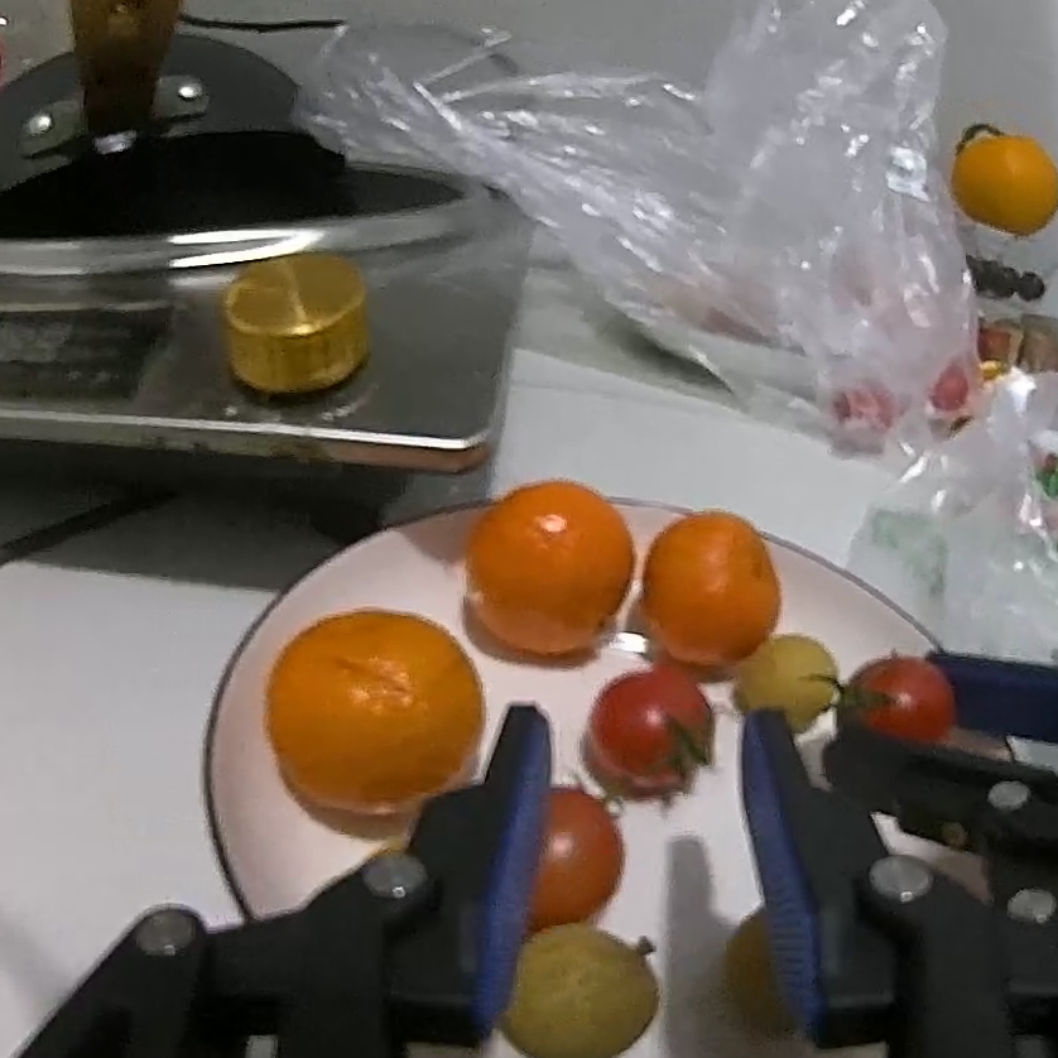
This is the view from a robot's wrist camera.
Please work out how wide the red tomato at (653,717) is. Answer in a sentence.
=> A gripper closing on the red tomato at (653,717) needs an opening of about 27 mm.
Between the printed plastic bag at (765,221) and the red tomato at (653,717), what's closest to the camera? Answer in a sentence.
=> Out of the printed plastic bag at (765,221) and the red tomato at (653,717), closest to the camera is the red tomato.
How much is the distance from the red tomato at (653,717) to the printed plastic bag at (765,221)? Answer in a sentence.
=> The 3D distance between the red tomato at (653,717) and the printed plastic bag at (765,221) comes to 282 mm.
